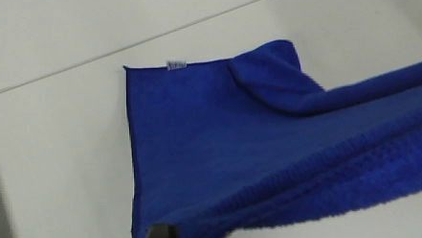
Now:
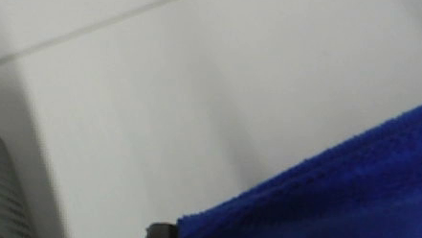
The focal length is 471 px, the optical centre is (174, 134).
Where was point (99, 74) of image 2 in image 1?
[48, 117]
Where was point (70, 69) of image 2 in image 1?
[22, 112]
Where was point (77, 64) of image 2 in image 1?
[28, 108]
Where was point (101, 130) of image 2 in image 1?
[49, 164]
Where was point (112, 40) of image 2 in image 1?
[60, 89]
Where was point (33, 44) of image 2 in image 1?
out of view
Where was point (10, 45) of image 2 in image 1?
out of view
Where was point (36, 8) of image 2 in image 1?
out of view
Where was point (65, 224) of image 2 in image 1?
out of view
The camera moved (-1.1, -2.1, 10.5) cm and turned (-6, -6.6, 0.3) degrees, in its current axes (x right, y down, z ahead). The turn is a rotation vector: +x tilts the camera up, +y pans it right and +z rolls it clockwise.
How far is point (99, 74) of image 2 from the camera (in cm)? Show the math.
Same point in image 1: (48, 117)
Lens distortion: small
Without the rotation = (48, 117) rotated by (6, 6.6, -0.3) degrees = (104, 69)
Disparity in x = 104 - 99 = 5 px, too small to triangulate
Depth ≈ 52.4 cm
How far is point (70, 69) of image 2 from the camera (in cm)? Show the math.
Same point in image 1: (22, 112)
Lens distortion: small
Without the rotation = (22, 112) rotated by (6, 6.6, -0.3) degrees = (79, 64)
Disparity in x = 79 - 70 = 9 px, too small to triangulate
Depth ≈ 52.9 cm
